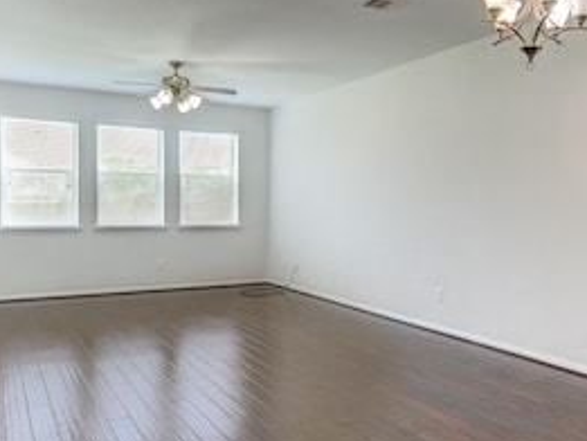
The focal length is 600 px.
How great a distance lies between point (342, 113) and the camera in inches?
295

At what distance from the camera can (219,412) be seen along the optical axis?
145 inches

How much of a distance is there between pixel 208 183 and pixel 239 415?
18.8ft

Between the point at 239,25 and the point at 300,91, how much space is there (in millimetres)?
2811

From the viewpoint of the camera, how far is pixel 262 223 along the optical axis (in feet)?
30.8

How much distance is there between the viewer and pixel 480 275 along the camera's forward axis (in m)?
5.24

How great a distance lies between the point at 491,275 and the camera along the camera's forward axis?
5113mm

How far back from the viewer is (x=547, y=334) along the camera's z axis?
454 cm

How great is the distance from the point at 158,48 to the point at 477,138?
3.18 meters

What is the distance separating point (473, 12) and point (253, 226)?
546 cm

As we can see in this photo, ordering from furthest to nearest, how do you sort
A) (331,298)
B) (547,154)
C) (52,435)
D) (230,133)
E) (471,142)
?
(230,133), (331,298), (471,142), (547,154), (52,435)

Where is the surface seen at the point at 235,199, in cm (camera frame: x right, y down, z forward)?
(-80, -33, 922)

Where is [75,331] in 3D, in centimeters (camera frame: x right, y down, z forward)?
(-202, 106, 608)

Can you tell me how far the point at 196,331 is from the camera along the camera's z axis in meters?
5.99

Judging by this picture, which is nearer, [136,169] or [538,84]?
[538,84]

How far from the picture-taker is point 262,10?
15.5ft

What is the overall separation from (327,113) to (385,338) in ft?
11.1

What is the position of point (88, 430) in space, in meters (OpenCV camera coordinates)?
(-1.09, 1.15, 3.49)

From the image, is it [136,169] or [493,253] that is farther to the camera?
[136,169]

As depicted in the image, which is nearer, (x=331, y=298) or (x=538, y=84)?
(x=538, y=84)

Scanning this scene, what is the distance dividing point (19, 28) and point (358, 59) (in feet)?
10.1

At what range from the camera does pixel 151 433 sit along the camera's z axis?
11.2ft

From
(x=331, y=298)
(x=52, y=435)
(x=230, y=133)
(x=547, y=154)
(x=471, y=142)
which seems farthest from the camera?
(x=230, y=133)
